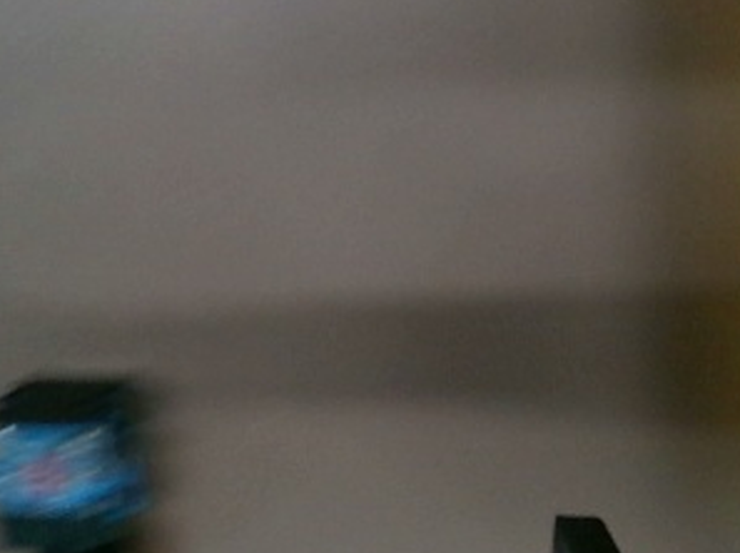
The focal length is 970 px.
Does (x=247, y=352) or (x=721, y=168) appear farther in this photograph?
(x=247, y=352)

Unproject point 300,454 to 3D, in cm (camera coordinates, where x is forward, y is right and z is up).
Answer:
(27.0, -1.9, -4.8)

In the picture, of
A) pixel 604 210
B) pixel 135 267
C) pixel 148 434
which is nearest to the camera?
pixel 604 210

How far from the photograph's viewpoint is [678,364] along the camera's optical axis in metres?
0.245

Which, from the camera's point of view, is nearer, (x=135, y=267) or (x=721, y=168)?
(x=721, y=168)

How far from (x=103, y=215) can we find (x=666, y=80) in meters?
0.143

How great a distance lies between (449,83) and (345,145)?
30mm

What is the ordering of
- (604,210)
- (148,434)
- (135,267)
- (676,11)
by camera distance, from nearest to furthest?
(676,11), (604,210), (135,267), (148,434)

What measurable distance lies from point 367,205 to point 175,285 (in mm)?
56

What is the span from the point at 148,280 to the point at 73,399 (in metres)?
0.039

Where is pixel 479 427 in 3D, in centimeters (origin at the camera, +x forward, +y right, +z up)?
(26.0, 2.9, -3.9)

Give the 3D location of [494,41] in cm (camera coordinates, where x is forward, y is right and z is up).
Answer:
(21.9, 2.9, 5.4)

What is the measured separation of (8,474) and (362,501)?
9.5cm

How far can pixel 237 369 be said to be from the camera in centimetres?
26.2

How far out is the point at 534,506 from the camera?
0.267 metres

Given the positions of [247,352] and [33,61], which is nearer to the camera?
[33,61]

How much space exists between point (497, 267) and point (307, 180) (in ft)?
0.169

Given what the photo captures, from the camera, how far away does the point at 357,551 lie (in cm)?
28.1

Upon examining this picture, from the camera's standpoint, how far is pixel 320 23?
0.222m

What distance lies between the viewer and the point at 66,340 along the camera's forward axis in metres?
0.265

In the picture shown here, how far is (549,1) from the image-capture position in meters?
0.213

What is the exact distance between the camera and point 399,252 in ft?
0.796

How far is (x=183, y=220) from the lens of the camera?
246 millimetres
